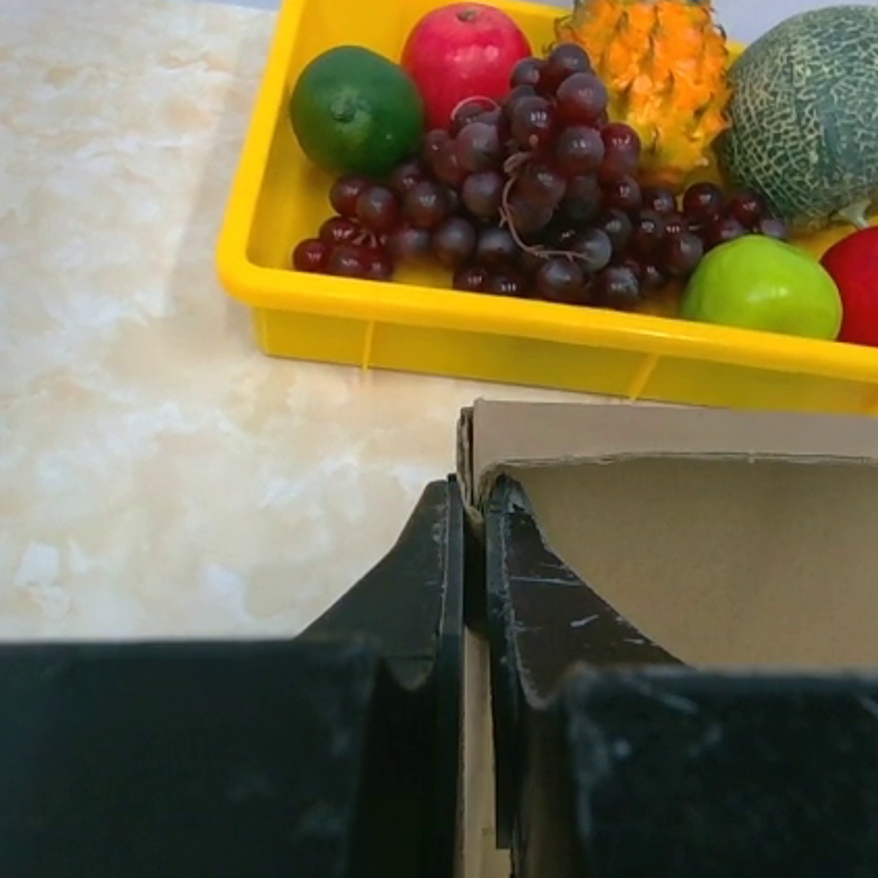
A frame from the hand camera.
A caption banner slides in from one edge of the photo. From which edge, top or bottom, must it come to cover the red apple at pixel (461, 52) before the green apple at pixel (762, 283)?
Top.
If the robot clears objects from right to left in the image, which does it pick first, the red apple at pixel (461, 52) or the green apple at pixel (762, 283)?
The green apple.
